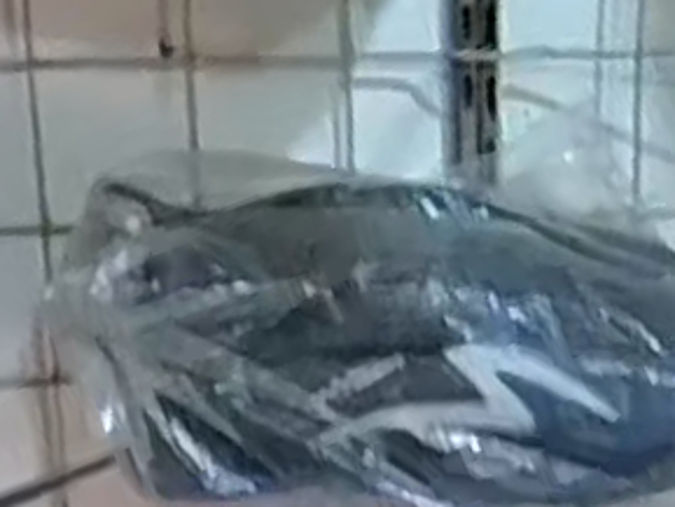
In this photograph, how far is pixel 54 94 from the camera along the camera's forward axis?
539 mm

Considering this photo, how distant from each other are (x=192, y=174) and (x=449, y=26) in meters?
0.108

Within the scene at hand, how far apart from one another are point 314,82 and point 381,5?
38mm

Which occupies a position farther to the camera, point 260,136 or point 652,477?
point 260,136

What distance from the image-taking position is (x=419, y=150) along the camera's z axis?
21.82 inches

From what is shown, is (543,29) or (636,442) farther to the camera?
(543,29)

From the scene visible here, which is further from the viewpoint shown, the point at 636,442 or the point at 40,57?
the point at 40,57

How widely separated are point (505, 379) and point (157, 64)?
199mm

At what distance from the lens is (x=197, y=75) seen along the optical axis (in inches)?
21.30

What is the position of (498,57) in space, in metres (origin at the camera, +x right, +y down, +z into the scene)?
(0.059, -0.072, 0.546)

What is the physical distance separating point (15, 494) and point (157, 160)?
141 millimetres

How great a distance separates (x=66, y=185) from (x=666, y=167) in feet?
0.731

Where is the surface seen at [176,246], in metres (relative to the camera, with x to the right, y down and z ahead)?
(-0.049, -0.002, 0.455)

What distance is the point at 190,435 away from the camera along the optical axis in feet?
1.397

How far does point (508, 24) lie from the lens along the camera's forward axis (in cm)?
54.7

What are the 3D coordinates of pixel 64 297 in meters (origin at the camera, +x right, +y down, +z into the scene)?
(-0.082, 0.013, 0.450)

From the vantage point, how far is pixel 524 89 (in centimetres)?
56.0

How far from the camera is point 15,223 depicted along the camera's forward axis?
546mm

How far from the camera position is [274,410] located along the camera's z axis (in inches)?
16.41

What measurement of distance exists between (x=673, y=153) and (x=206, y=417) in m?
0.228

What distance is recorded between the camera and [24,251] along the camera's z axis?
0.548 m
